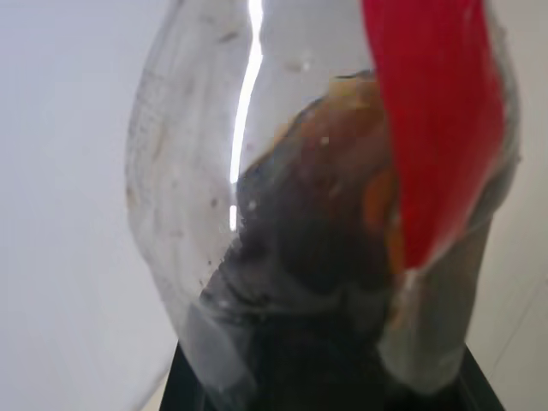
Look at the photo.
Relative to the camera, the surface at (x=173, y=386) sits at a depth of 6.7 centimeters.
